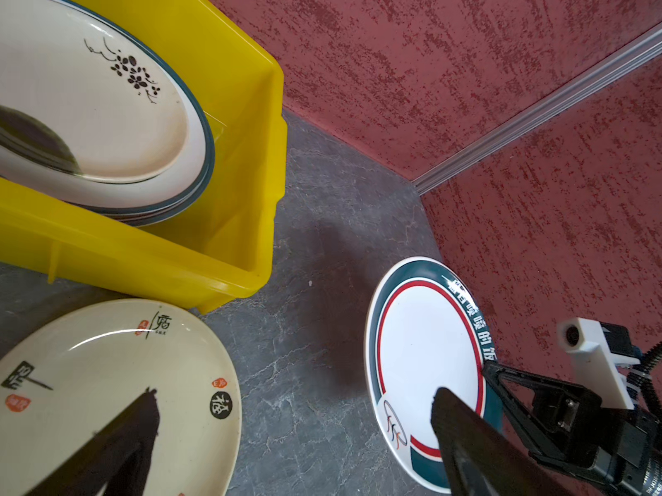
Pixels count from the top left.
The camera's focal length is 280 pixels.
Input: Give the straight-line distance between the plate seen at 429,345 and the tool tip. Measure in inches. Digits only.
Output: 8.9
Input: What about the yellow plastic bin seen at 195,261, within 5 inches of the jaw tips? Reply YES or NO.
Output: YES
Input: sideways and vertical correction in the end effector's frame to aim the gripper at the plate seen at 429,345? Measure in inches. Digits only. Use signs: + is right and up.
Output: (5.3, -4.6)
